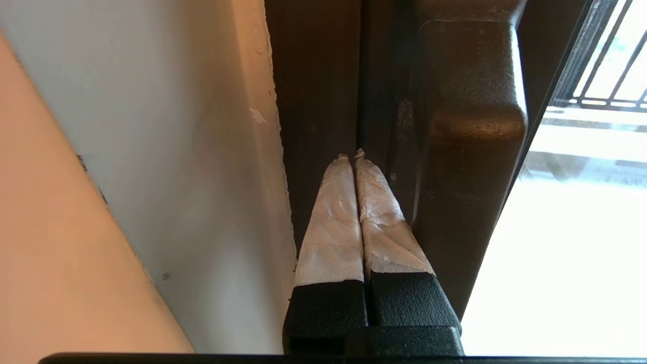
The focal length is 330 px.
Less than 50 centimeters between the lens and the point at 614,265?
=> no
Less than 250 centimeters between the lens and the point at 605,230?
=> yes
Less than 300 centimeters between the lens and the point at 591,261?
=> yes
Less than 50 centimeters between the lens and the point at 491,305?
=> no
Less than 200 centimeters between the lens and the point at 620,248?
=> yes
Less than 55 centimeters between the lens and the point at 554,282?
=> no
